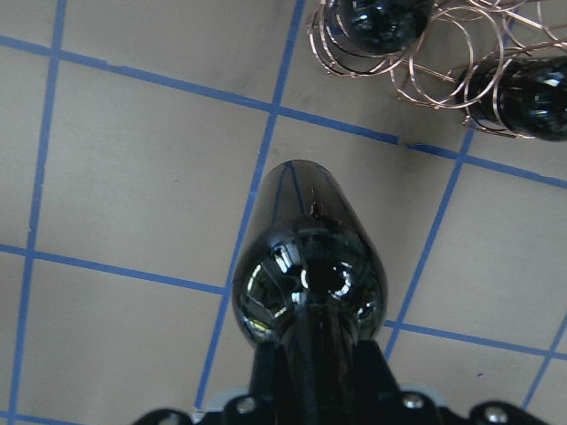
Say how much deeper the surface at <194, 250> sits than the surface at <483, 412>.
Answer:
~0.424 m
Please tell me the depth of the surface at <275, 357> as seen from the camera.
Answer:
~0.143 m
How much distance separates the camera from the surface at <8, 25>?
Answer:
~0.445 m
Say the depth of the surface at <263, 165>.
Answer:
~0.504 m
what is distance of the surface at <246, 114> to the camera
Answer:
~0.485 m
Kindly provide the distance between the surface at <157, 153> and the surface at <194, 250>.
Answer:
~0.126 m
